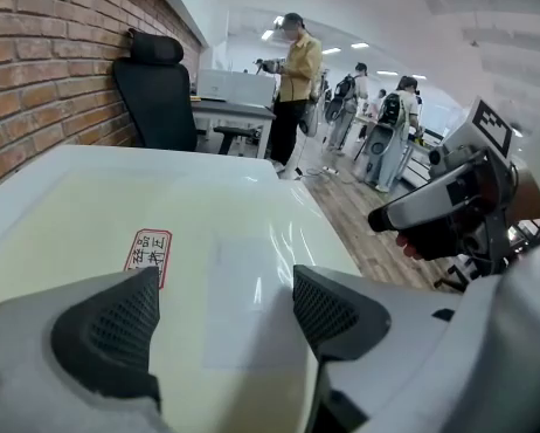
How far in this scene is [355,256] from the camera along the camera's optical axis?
1.31 meters

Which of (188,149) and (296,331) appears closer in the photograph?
(296,331)

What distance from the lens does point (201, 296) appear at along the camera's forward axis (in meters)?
0.15

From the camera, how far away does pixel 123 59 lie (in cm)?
36.1

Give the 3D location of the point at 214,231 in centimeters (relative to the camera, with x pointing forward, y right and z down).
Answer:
(21.8, -6.9, 2.0)

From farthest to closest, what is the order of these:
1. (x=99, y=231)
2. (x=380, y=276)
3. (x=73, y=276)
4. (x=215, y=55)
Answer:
(x=215, y=55)
(x=380, y=276)
(x=99, y=231)
(x=73, y=276)

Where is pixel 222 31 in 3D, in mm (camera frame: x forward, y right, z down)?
(1710, -555, -2749)

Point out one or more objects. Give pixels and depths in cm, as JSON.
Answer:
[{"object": "small red-printed label", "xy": [150, 251], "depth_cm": 16.9}, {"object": "folder", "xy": [249, 320], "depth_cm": 15.1}]

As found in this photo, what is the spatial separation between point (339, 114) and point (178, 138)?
309.4cm

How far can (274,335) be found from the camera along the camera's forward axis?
5.75 inches

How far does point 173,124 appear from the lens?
2.345 ft

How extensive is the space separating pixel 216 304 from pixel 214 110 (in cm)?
111.8

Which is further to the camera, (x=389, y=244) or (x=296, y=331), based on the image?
(x=389, y=244)

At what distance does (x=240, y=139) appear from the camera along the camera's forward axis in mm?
2423

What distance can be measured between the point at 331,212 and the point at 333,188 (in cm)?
48.6

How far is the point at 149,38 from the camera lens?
0.41 metres

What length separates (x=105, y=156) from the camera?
0.895 feet

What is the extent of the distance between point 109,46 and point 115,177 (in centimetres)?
61.7
